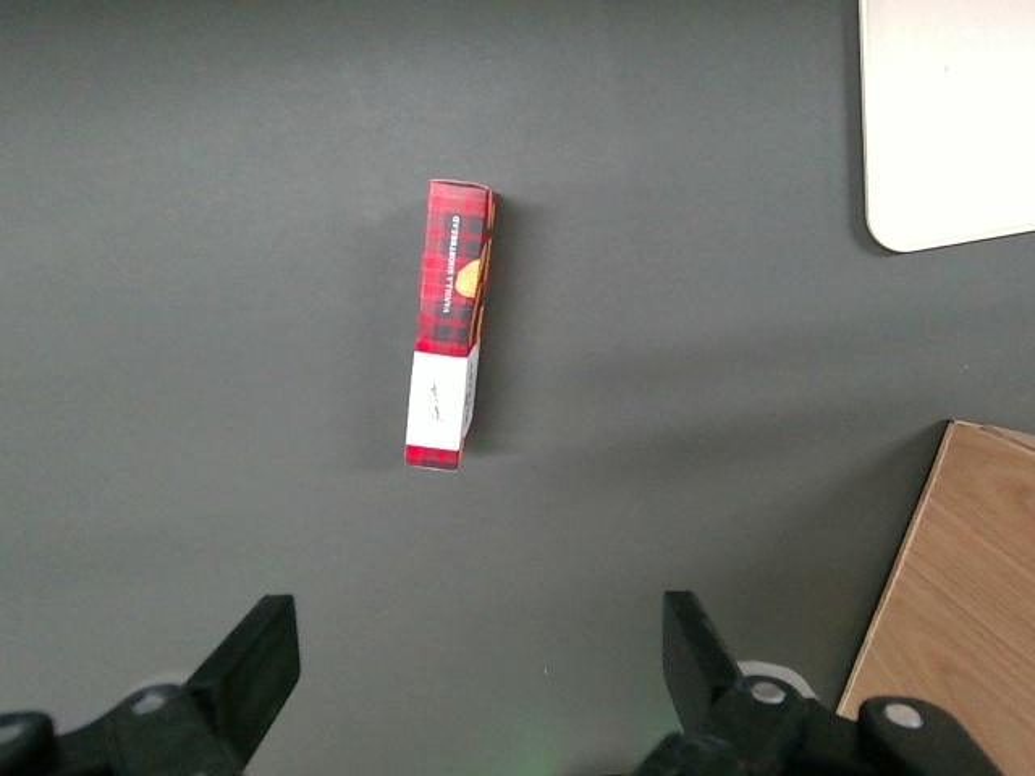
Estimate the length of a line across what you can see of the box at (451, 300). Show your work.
True size ≈ 20.9 cm
Edge pixels: (436, 467), (463, 182)
Size in the image = √((463 − 436)² + (467 − 182)²) = 286 px
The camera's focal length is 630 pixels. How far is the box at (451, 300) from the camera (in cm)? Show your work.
Distance from the camera = focal length × true size ÷ size in the image = 630 × 20.9 ÷ 286 = 46.0 cm
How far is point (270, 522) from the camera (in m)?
0.610
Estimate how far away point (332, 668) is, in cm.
65.5
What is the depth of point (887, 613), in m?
0.604
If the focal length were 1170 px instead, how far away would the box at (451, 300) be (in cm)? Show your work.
Distance from the camera = focal length × true size ÷ size in the image = 1170 × 20.9 ÷ 286 = 85.5 cm
